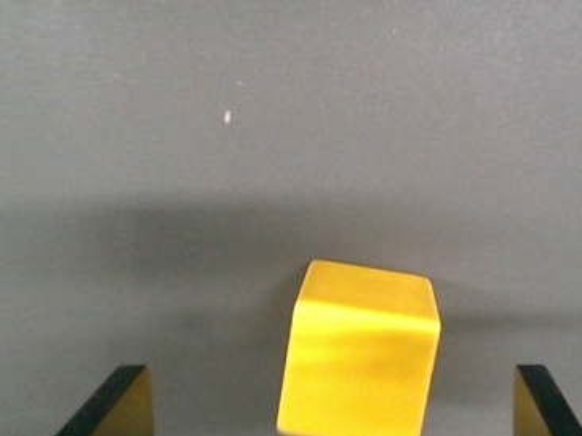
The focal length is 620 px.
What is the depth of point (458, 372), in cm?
25.4
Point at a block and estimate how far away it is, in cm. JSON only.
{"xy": [357, 355], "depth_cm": 20.2}
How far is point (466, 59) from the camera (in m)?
0.238
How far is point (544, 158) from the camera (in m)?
0.242
